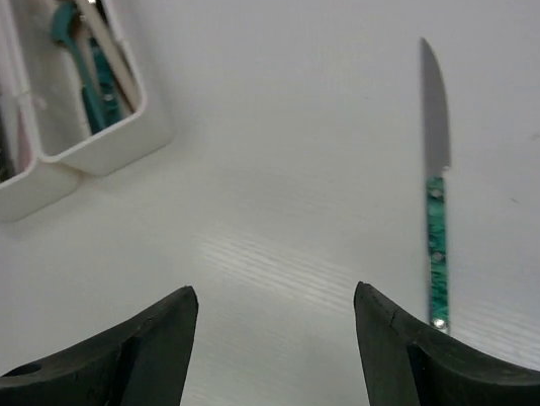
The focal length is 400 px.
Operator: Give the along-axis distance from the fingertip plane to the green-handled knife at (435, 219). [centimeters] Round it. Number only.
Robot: 11
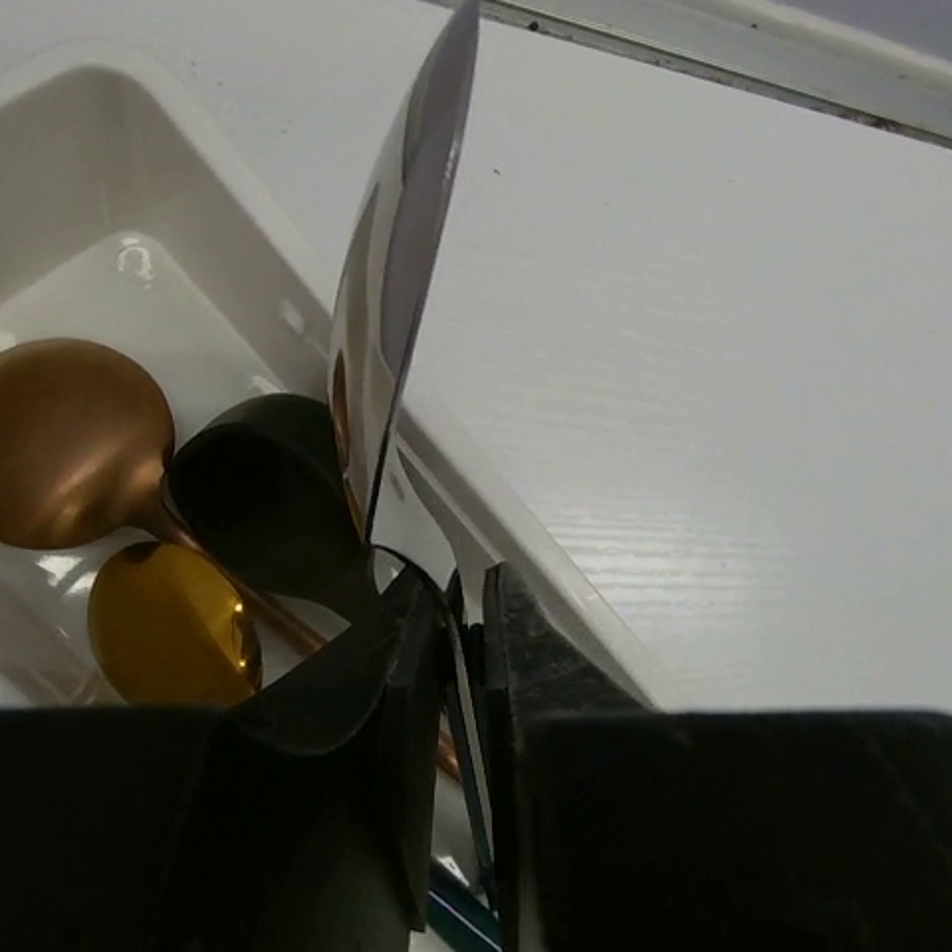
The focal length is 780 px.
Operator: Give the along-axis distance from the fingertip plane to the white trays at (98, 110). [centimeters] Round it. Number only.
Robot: 6
